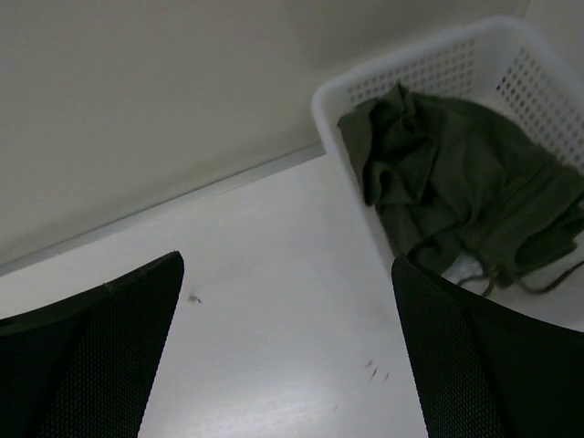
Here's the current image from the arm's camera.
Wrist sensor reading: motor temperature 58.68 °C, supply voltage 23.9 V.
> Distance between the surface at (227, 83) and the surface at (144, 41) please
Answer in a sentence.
I'd say 9.6 centimetres.
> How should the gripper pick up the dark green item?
Pinch a raised fold and lift gently
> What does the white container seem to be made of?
It seems to be made of plastic.
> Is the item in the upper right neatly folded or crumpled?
Crumpled
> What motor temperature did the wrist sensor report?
58.68 °C
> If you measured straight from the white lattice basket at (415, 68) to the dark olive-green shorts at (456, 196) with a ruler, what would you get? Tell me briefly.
Just about 18.0 centimetres.
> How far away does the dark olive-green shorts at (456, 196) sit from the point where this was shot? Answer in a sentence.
It's roughly 36.1 centimetres from the lens.
